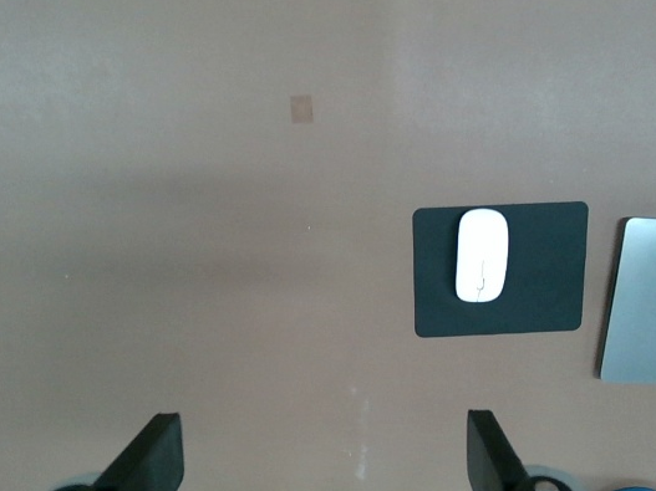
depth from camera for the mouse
0.559 m.

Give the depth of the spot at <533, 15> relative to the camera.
0.501 m.

